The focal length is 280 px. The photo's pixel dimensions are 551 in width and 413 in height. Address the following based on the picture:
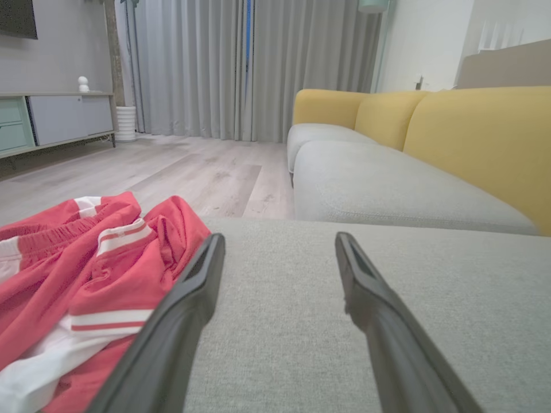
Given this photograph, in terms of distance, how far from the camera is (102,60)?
2959 mm

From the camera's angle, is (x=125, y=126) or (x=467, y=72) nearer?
(x=467, y=72)

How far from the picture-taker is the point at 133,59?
137.37 inches

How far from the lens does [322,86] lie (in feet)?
11.630

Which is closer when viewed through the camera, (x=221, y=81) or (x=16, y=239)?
(x=16, y=239)

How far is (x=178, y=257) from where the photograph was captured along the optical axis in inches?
10.25

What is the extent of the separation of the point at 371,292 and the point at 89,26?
3689mm

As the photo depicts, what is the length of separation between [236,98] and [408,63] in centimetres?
202.5

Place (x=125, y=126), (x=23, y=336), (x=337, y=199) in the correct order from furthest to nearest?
(x=125, y=126) → (x=337, y=199) → (x=23, y=336)

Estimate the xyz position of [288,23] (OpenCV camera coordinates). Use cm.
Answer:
(15.4, -214.8, 333.9)

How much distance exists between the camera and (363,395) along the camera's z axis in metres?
0.187

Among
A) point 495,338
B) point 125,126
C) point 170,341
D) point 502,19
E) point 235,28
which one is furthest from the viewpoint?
point 235,28

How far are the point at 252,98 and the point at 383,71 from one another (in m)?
1.568

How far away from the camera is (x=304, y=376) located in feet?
0.651

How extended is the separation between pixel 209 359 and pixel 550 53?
160.6cm

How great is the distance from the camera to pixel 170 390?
59mm

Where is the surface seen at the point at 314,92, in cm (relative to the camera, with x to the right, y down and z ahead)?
(38.7, -111.4, 278.6)

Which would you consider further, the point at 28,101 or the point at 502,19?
the point at 28,101

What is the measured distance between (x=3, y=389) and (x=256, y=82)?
149.37 inches

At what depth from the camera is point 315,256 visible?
1.139 ft

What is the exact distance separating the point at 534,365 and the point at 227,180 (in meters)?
1.877

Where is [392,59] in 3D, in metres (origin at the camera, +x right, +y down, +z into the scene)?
(1.181, -1.475, 2.836)

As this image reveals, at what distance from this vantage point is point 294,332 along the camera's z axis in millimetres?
233
